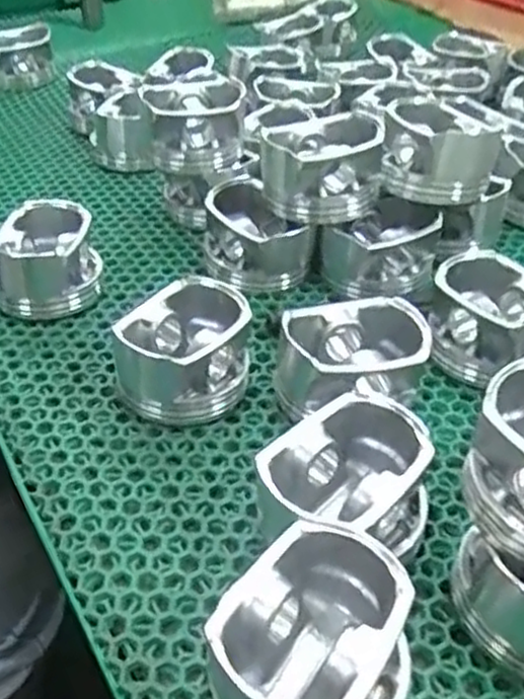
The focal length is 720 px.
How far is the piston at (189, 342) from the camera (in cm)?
41.2
